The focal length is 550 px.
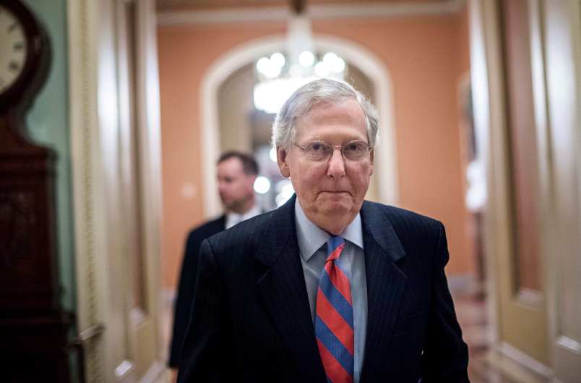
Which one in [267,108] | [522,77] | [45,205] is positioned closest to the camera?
[45,205]

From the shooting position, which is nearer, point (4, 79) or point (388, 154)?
point (4, 79)

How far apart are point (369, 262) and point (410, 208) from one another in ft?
24.2

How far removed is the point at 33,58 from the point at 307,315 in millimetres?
2191

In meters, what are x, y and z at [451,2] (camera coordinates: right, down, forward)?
(2.52, -2.96, 8.69)

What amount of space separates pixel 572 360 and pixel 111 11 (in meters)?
3.25

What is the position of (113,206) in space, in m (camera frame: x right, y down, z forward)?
(-0.99, 0.09, 3.11)

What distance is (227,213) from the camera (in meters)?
3.19

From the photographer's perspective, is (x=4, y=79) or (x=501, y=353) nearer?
(x=4, y=79)

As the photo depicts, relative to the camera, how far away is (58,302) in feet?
9.18

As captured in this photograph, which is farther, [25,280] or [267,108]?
[267,108]

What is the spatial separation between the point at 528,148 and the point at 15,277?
331 cm

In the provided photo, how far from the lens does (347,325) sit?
1387 millimetres

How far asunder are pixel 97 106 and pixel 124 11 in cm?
103

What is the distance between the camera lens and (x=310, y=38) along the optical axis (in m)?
8.20

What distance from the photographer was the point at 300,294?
4.60ft

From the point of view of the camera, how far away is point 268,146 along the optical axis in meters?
16.8

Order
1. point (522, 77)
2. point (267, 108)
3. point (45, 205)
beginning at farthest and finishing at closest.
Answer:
point (267, 108)
point (522, 77)
point (45, 205)

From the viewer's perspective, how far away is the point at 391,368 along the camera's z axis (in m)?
1.38

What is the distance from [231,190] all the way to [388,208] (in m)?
1.67

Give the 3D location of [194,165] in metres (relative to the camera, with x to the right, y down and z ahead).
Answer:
(-1.53, -0.41, 8.80)

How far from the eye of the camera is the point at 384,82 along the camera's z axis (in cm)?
887

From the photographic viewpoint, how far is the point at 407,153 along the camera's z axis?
29.1ft
